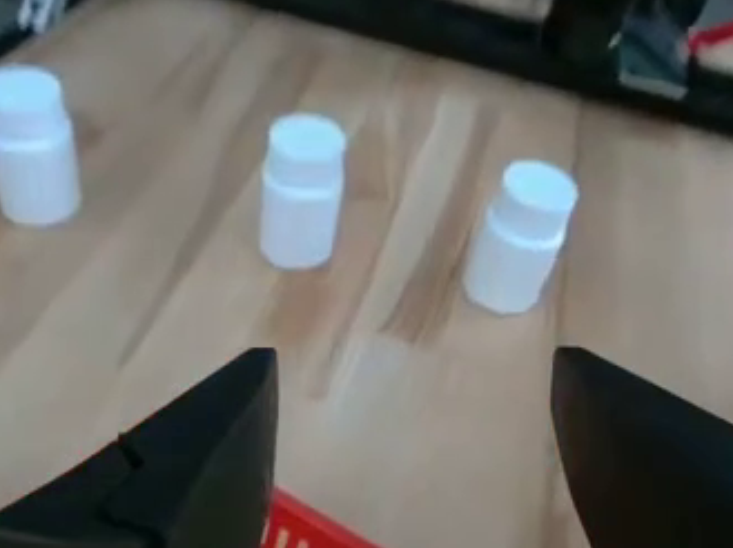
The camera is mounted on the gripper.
Operator: For a 66 mm opening, is the round cap at pixel 306,134 narrow enough?
[A] Yes [B] No
Robot: A
Operator: Quick one: depth of the round cap at pixel 306,134?
[A] 226 mm [B] 337 mm [C] 152 mm
Robot: B
Operator: From this photo, how wide is the white bottle at pixel 518,241?
[A] 24 mm [B] 38 mm [C] 91 mm [D] 58 mm
Robot: B
Operator: Along whichever side is longest, how long is the white bottle at pixel 518,241?
[A] 130 mm [B] 77 mm
Robot: B
